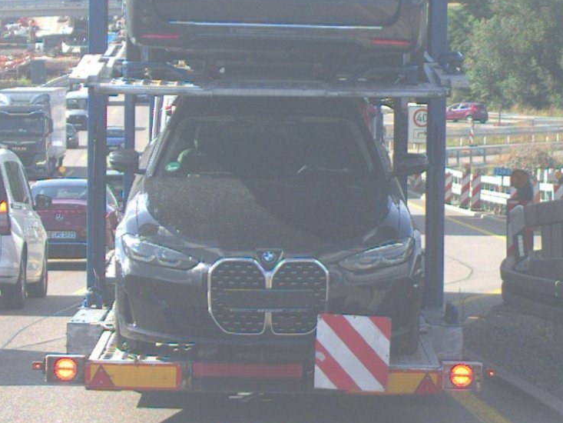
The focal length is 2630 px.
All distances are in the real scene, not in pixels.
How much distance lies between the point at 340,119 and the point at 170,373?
2.55m

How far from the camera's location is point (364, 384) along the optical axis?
1486 centimetres

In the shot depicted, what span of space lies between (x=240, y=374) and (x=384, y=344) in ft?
2.77

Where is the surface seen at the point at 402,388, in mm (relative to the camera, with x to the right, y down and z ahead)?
(675, 982, 14769)

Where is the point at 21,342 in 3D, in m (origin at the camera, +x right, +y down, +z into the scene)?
(-2.33, 1.17, 23.60)

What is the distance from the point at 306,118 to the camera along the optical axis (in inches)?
659

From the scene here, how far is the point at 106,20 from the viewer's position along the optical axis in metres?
18.3

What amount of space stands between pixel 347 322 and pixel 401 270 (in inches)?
28.0

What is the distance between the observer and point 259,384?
49.5ft

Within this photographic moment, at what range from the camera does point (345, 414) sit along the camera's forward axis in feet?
53.3

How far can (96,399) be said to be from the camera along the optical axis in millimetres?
17621

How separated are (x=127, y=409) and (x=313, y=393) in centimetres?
203

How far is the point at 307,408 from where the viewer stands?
55.5 ft

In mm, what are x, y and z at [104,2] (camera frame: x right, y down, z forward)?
(-1235, -1445, 18315)

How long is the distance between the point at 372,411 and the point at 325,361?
437 mm

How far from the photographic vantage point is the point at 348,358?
14.9m

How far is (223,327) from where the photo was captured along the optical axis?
49.3ft
